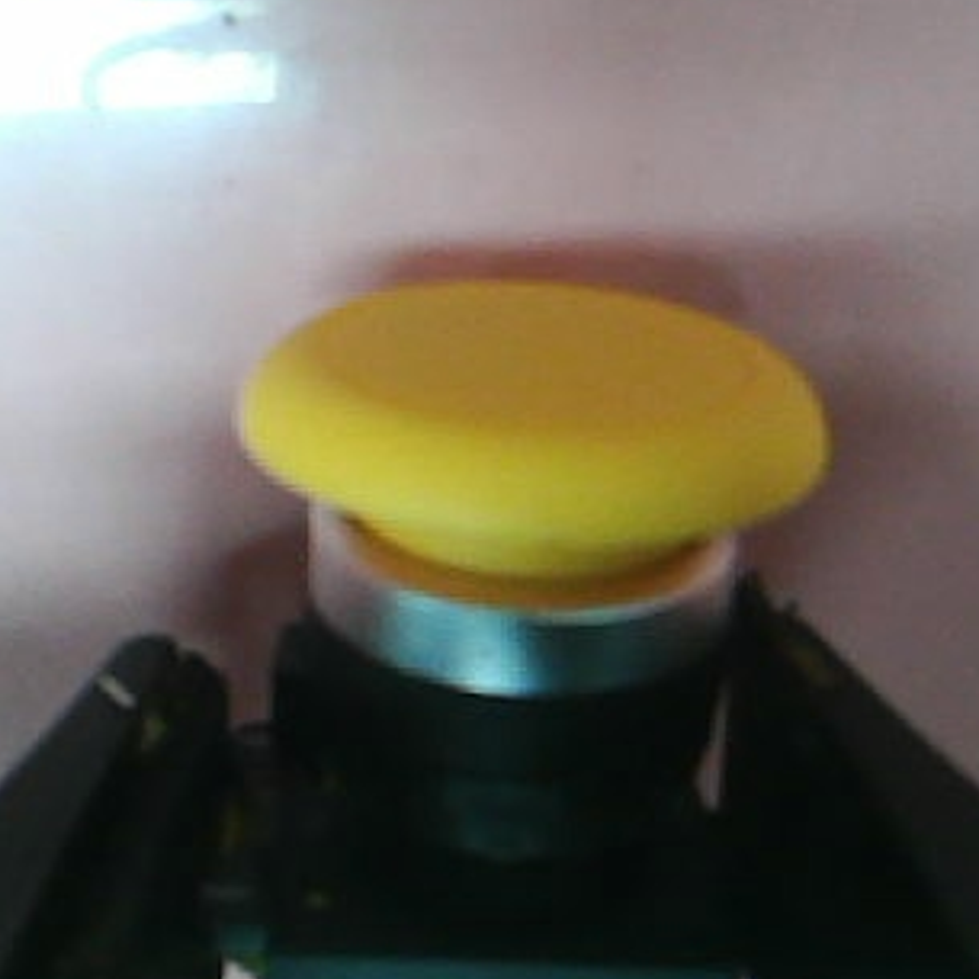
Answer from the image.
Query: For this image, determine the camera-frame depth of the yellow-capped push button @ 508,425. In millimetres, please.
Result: Approximately 99 mm
